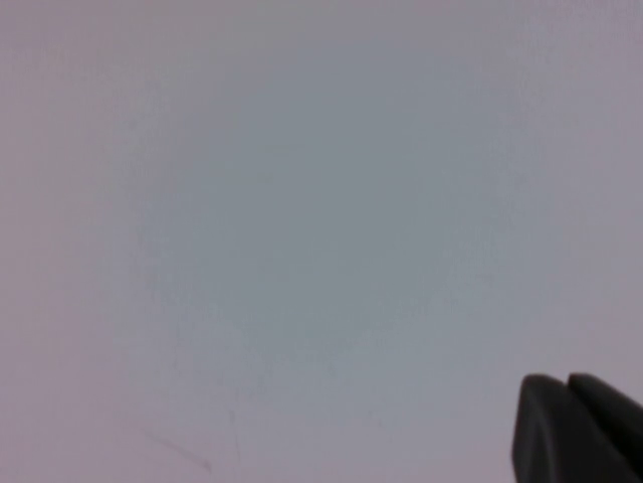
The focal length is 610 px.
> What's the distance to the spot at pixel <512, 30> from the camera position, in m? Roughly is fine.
0.38 m
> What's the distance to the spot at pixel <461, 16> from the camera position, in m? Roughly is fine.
0.39 m
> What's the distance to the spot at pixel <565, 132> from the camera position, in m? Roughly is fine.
0.37 m
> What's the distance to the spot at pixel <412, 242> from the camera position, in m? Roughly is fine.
0.37 m
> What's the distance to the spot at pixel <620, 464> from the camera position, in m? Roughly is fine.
0.08 m
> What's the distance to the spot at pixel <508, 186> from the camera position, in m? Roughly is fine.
0.37 m
